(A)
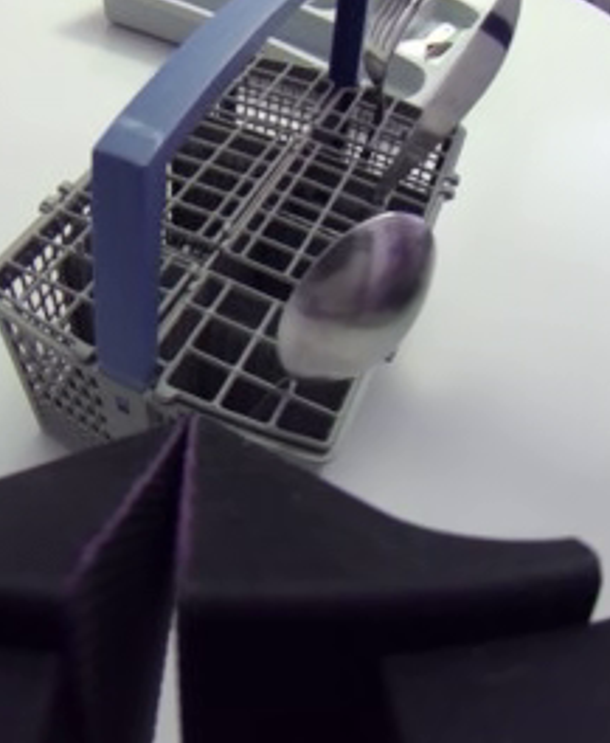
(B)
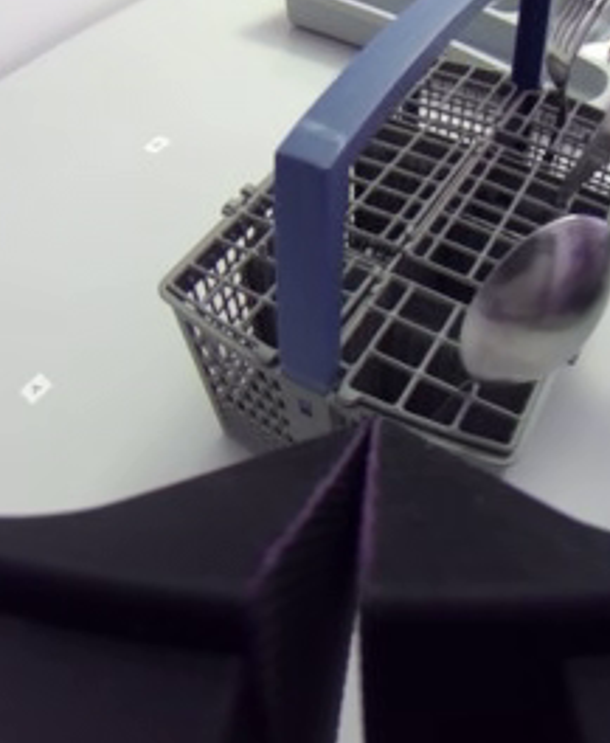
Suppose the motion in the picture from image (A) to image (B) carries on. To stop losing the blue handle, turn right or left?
right

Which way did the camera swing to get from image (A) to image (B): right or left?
left

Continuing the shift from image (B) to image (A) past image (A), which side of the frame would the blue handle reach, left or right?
left

